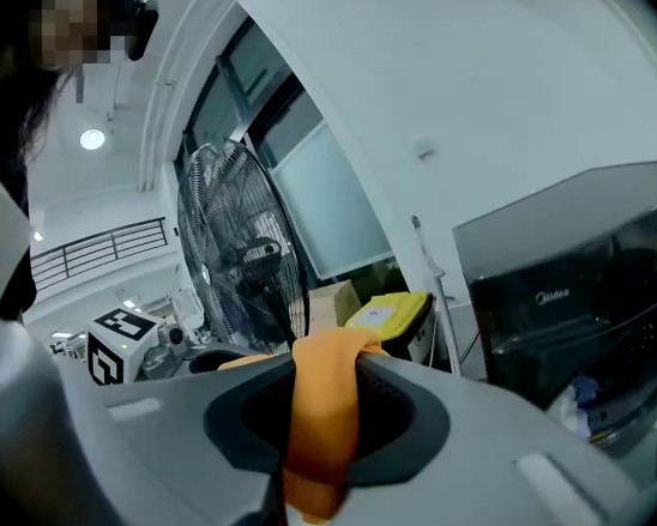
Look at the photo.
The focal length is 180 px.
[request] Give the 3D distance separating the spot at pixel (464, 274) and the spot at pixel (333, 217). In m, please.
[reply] 1.371
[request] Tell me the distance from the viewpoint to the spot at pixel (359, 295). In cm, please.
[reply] 182.3
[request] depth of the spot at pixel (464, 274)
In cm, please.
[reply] 22.5
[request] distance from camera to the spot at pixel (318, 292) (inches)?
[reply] 56.2
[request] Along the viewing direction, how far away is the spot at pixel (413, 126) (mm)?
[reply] 723
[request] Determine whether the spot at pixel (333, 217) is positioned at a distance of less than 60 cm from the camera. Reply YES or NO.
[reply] NO
